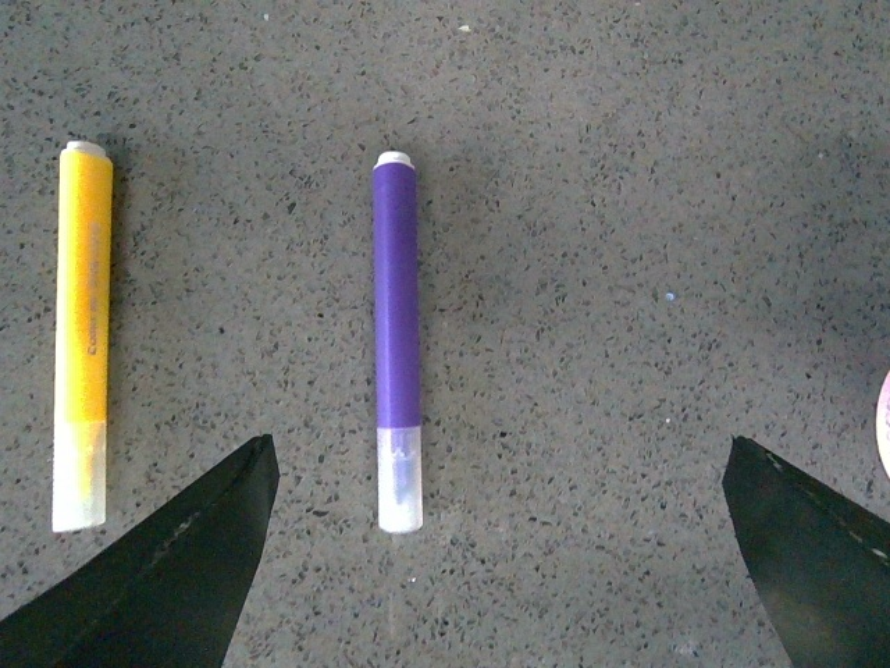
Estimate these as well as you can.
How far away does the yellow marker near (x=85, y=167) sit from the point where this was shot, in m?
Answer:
About 0.19 m.
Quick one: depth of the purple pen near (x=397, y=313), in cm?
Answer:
About 19 cm.
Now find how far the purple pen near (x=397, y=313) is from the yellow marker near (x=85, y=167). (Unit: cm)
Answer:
About 12 cm.
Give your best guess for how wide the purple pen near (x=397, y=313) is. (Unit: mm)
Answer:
About 15 mm.
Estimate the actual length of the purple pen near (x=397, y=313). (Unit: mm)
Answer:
About 131 mm.
